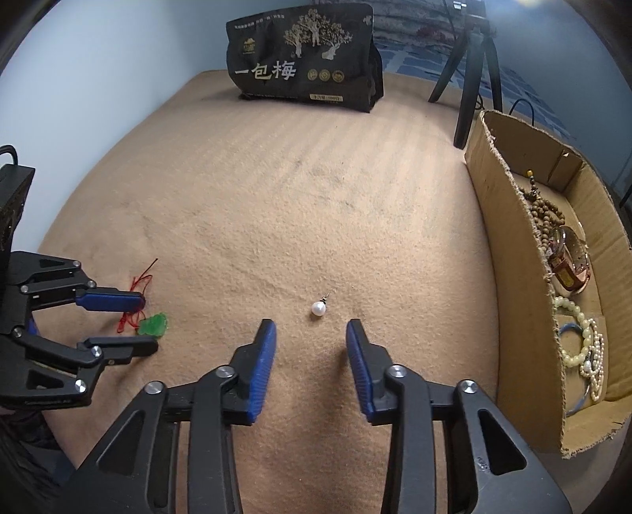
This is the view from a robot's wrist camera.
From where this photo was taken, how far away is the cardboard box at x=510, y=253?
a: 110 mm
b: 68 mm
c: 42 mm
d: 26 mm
a
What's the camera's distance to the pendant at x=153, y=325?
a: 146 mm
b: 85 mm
a
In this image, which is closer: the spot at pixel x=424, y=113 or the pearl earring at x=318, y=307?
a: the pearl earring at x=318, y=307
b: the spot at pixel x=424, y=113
a
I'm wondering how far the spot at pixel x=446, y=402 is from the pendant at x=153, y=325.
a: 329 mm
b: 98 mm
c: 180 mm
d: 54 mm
c
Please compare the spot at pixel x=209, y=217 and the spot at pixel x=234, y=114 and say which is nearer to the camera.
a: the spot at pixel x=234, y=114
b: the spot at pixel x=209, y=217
b
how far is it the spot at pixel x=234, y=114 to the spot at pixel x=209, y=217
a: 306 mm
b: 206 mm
b
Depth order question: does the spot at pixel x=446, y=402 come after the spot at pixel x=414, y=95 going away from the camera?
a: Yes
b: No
b
